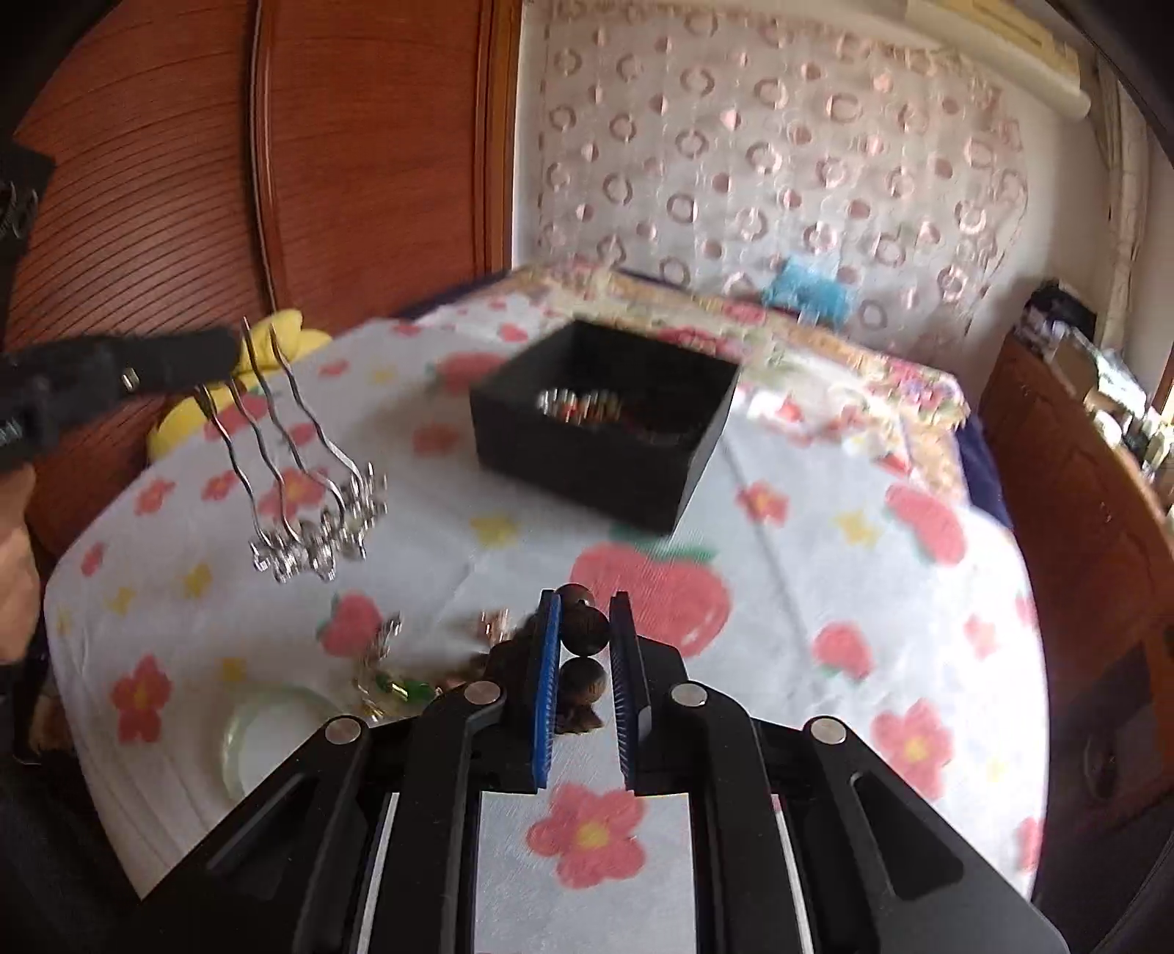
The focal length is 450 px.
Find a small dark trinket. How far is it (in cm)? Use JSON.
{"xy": [585, 630], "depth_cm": 10.8}
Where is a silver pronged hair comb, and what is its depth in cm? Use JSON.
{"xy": [287, 548], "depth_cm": 14.2}
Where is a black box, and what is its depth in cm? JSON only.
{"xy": [642, 481], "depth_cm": 22.0}
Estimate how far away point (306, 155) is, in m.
0.59
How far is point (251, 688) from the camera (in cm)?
15.5
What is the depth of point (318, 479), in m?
0.25
